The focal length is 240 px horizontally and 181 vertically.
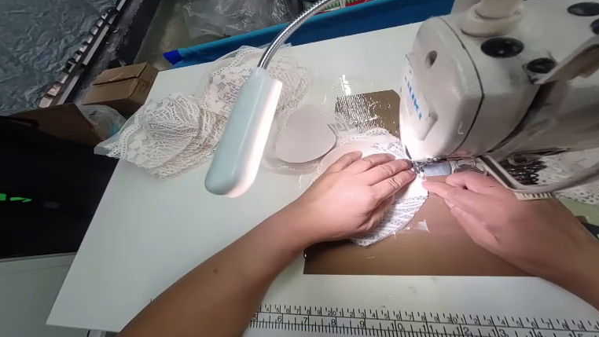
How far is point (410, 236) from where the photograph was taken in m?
0.266

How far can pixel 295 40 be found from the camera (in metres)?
0.396

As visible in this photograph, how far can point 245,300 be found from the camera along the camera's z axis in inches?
9.81

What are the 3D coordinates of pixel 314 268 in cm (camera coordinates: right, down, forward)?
(1.5, 13.1, 28.0)

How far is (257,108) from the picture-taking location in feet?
0.377

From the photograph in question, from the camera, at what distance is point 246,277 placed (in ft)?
0.786

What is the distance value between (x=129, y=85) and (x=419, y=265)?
6.022ft

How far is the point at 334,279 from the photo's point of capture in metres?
0.270

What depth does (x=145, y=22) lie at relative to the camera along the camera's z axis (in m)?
1.896

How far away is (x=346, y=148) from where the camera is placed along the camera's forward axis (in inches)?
12.08

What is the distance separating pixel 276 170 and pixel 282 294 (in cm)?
16.9

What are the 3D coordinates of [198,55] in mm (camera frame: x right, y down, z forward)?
(-232, -344, 511)

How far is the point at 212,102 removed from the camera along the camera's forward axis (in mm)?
343

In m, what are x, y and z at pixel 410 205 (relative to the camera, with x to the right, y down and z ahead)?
(0.118, 0.048, 0.272)

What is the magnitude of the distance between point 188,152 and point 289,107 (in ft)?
0.565
